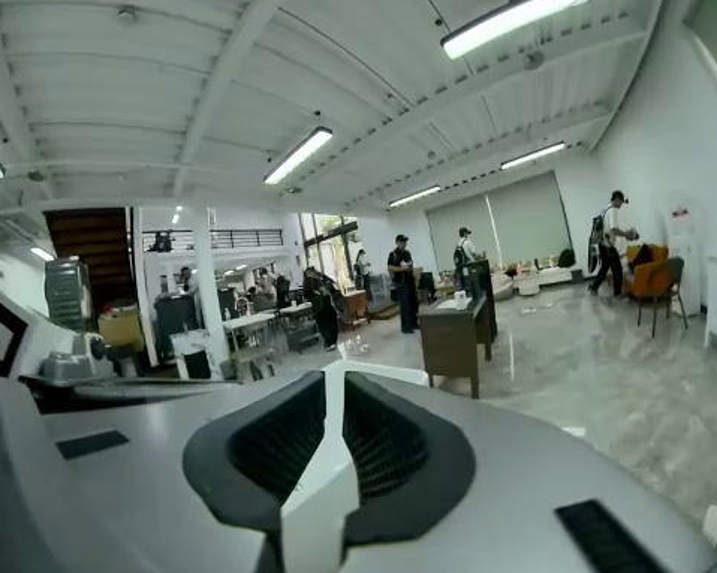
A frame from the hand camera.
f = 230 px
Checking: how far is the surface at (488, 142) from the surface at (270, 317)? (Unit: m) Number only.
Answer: 4.52
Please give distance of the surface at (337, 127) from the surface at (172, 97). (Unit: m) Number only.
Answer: 1.77
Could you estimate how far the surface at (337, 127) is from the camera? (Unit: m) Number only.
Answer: 2.28
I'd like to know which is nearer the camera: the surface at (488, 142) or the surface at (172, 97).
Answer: surface at (172, 97)
